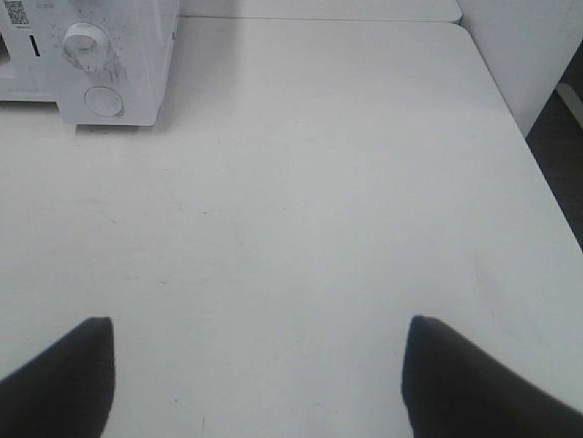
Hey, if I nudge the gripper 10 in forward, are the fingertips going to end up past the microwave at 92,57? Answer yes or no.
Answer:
No.
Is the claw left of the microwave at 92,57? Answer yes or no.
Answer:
No.
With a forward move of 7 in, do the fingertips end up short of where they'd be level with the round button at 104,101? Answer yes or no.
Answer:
Yes.
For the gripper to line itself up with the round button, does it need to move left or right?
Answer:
Left.
